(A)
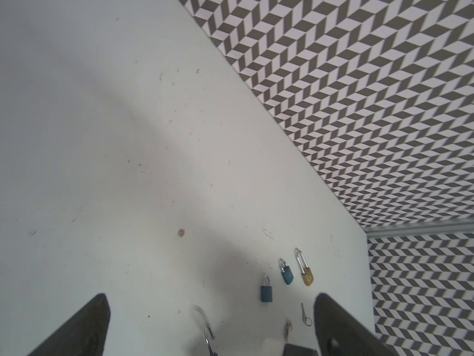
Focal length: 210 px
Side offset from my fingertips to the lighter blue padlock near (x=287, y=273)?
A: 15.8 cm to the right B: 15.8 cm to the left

A

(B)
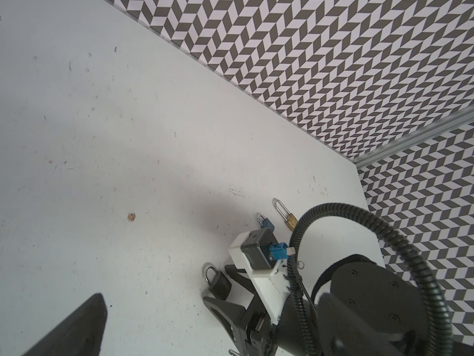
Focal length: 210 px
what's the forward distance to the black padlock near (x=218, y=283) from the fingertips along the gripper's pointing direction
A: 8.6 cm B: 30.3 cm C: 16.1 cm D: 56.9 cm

C

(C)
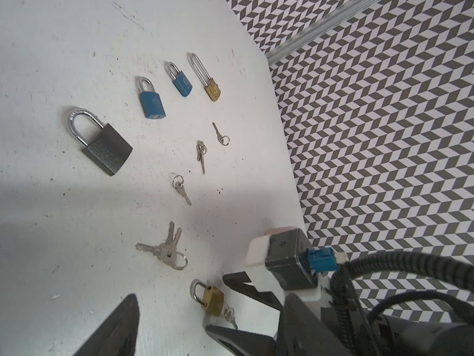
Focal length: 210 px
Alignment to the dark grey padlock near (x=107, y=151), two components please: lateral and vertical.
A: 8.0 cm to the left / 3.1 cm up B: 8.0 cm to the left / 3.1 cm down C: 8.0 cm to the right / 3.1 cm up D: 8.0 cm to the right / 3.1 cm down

A

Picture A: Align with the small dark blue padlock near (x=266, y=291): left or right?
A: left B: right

B

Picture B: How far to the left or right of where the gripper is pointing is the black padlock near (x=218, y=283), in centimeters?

1.6 cm to the right

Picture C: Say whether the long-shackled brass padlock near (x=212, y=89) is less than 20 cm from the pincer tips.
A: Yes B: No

B

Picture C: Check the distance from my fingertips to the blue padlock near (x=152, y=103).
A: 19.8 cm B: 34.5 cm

A

